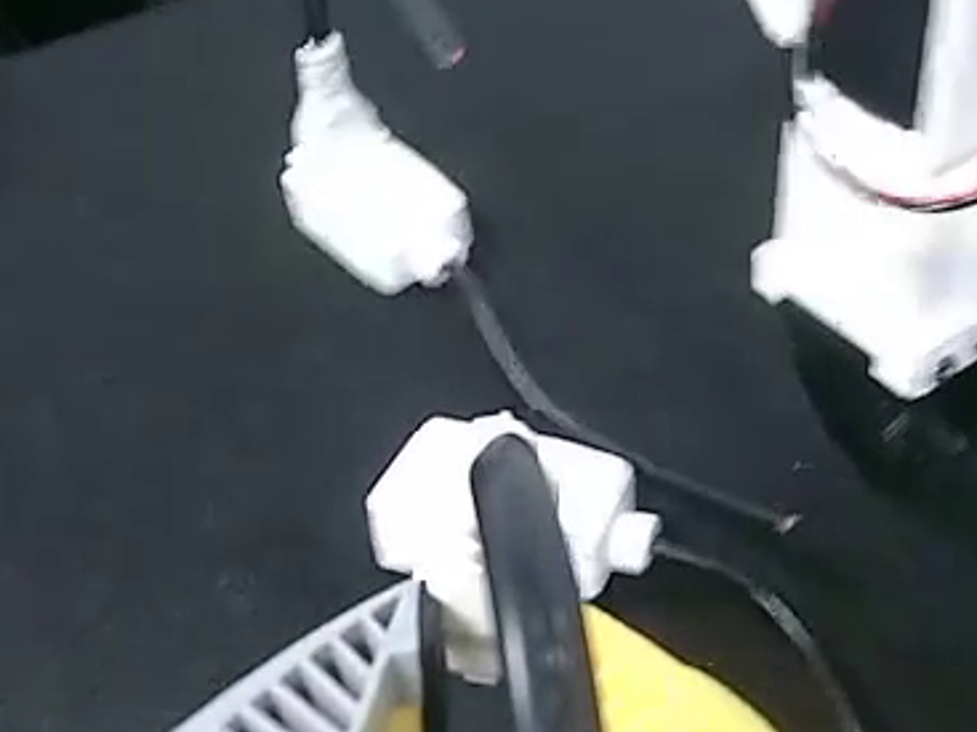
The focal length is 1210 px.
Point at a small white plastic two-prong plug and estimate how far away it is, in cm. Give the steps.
Location: (363, 195)
Endpoints: (298, 106), (436, 282)
Size in the image = √((436 - 298)² + (282 - 106)²) = 224 px
Actual size ≈ 6.0 cm
Distance from the camera = focal length · actual size / size in the image = 1210 · 6.0 / 224 = 32.4 cm
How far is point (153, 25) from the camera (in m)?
0.427
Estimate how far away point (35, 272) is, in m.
0.344
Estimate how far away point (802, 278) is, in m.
0.217
